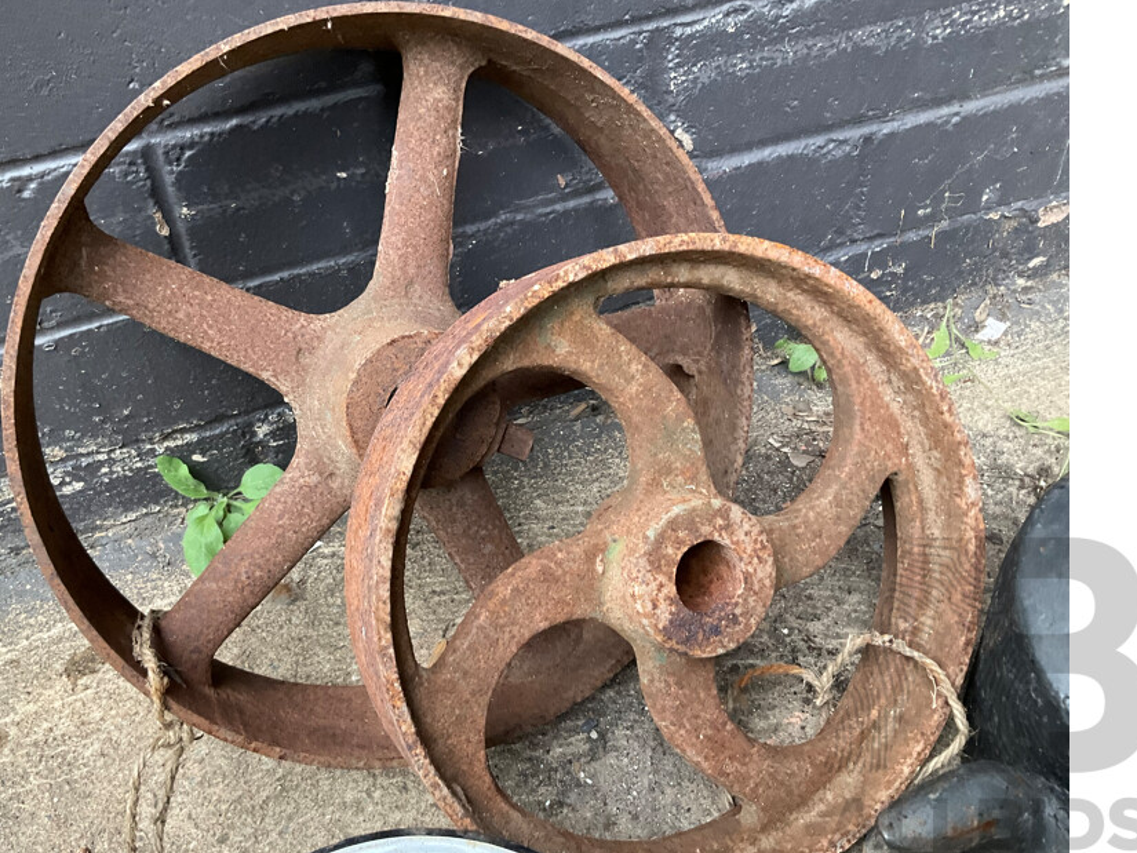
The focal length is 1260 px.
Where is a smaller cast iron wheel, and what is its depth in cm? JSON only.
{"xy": [685, 562], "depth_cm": 67.7}
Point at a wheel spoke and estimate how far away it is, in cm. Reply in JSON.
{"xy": [183, 302], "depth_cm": 76.2}
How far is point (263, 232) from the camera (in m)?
0.856
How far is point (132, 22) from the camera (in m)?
0.768
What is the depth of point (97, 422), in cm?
90.3
